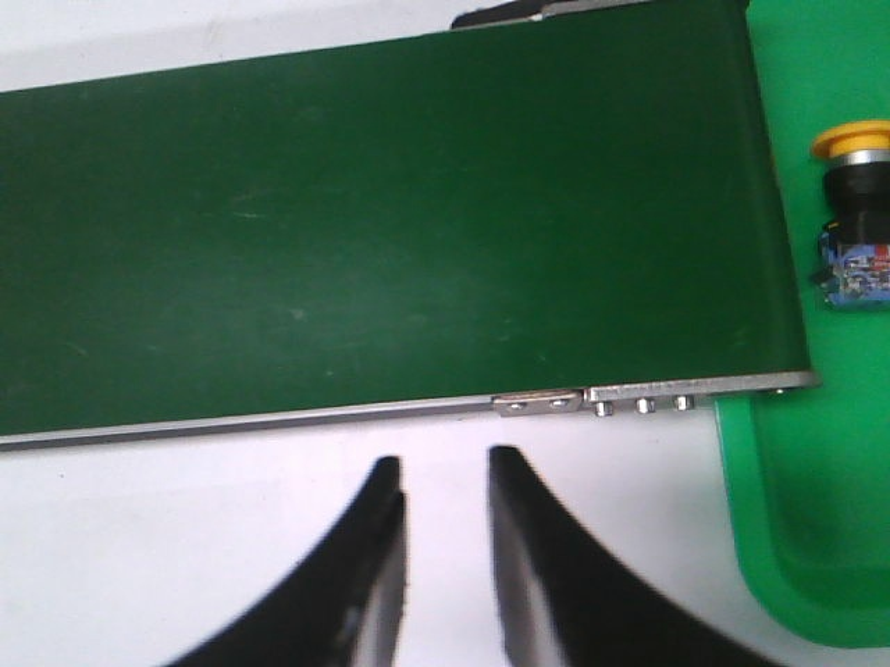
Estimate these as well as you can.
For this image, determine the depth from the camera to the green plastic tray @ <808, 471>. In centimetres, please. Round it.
about 29 centimeters
